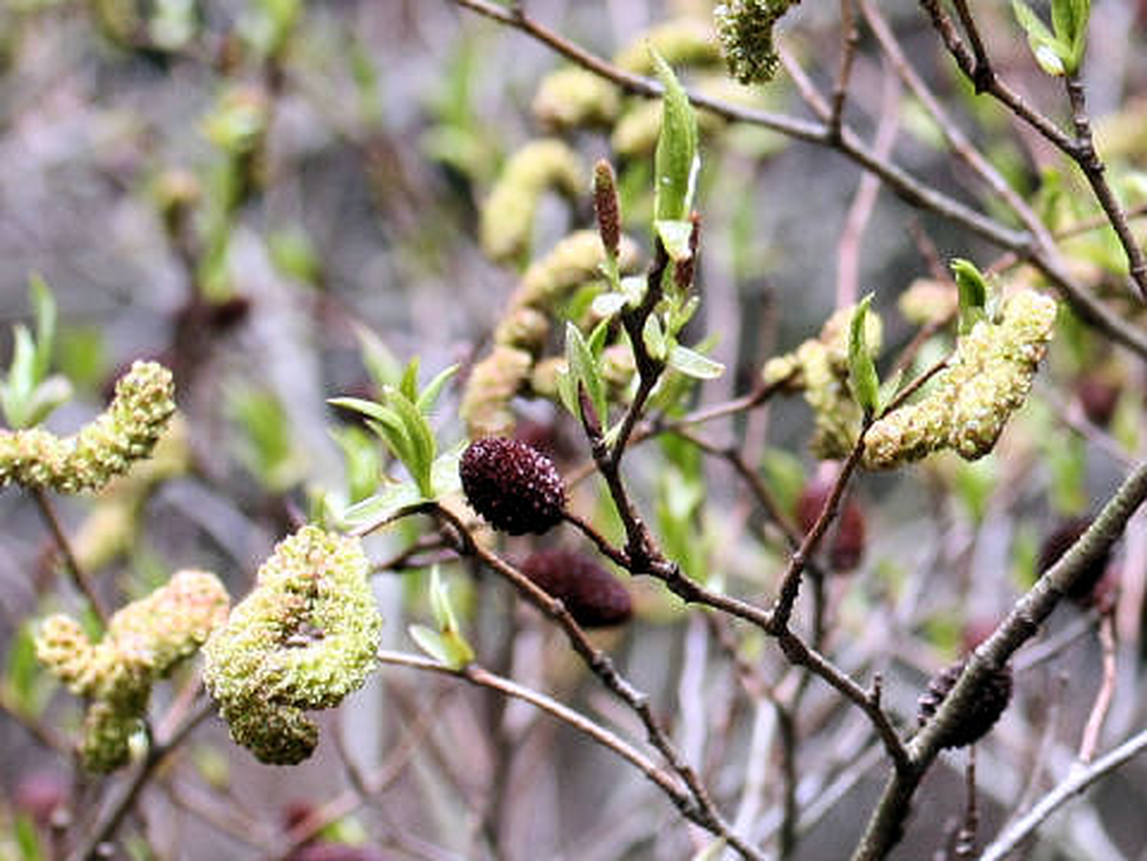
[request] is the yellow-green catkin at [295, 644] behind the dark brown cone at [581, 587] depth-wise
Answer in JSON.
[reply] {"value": false}
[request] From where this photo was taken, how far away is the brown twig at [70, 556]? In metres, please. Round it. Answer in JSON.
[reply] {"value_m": 0.36}
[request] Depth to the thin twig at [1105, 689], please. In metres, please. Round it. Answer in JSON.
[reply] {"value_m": 0.34}
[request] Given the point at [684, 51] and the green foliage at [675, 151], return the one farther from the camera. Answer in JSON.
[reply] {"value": "point at [684, 51]"}
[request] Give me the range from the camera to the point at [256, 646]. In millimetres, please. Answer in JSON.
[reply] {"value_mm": 284}
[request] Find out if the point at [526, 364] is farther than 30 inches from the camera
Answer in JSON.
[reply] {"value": false}
